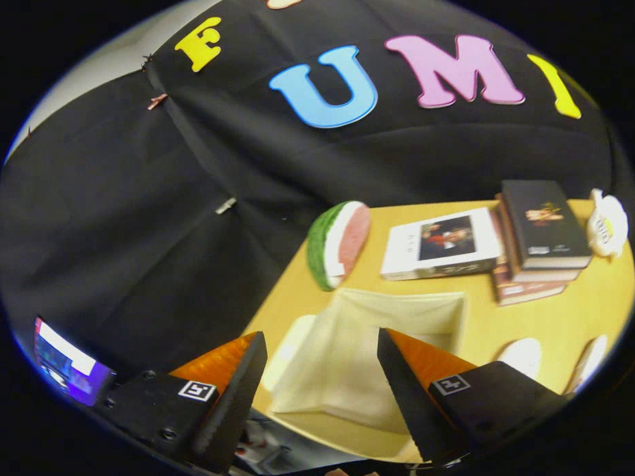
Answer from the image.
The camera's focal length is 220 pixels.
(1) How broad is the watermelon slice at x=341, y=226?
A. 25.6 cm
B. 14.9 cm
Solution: B
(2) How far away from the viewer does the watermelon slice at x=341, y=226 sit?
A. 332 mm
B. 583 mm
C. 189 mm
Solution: B
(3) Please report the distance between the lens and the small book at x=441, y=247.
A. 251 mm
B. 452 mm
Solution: B
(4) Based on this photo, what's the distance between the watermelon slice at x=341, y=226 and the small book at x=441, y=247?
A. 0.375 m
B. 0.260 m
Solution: B
